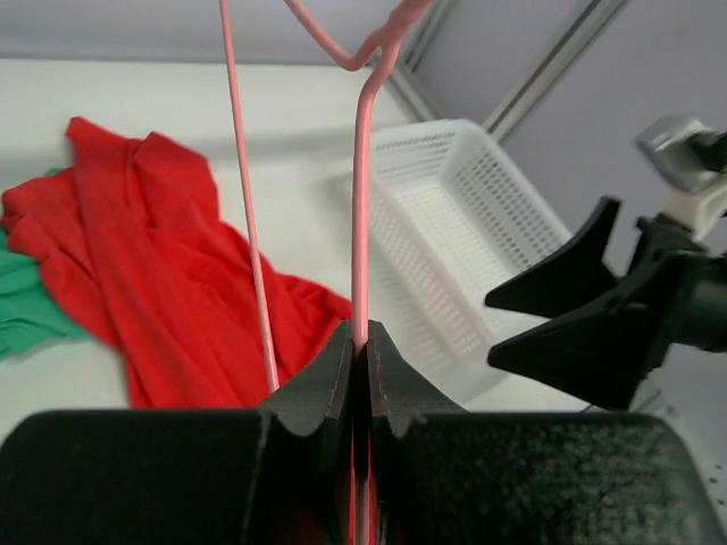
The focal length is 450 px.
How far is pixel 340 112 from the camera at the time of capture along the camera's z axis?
0.752 metres

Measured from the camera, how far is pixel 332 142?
703 mm

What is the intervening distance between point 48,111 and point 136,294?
0.295 m

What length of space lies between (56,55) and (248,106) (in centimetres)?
24.9

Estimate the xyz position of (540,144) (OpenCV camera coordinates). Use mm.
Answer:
(300, -232, 764)

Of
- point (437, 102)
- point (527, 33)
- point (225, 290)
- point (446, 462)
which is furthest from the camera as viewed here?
point (437, 102)

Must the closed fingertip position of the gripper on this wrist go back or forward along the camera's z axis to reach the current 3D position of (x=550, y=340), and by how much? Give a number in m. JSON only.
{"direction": "forward", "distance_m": 0.107}

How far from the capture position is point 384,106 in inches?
32.32

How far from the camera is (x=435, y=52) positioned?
0.898m

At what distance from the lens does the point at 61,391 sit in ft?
1.273

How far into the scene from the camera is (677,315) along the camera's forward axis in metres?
0.222

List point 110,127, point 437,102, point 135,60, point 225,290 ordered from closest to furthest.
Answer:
point 225,290 → point 110,127 → point 135,60 → point 437,102

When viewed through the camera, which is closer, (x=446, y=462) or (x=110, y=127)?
(x=446, y=462)

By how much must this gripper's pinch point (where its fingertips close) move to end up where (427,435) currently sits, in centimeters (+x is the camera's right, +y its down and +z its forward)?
(0.7, -0.4, -11.3)

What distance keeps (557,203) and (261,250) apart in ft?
1.694

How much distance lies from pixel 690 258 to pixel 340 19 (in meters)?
0.742

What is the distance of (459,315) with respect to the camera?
0.516 m

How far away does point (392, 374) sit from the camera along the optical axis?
3.83 inches

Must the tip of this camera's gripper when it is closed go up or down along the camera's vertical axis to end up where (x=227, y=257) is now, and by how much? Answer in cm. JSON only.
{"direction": "up", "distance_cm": 4.1}

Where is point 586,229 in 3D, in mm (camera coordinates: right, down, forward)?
(163, -37, 328)

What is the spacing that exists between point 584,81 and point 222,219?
1.908 feet

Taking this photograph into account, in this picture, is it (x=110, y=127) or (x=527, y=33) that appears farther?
(x=527, y=33)

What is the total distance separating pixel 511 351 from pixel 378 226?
0.361 meters

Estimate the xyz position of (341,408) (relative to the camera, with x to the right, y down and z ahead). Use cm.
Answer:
(-0.4, 2.3, 8.0)

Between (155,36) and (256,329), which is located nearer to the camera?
(256,329)

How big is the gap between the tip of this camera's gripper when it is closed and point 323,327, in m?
0.356

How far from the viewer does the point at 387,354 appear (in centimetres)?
11.1
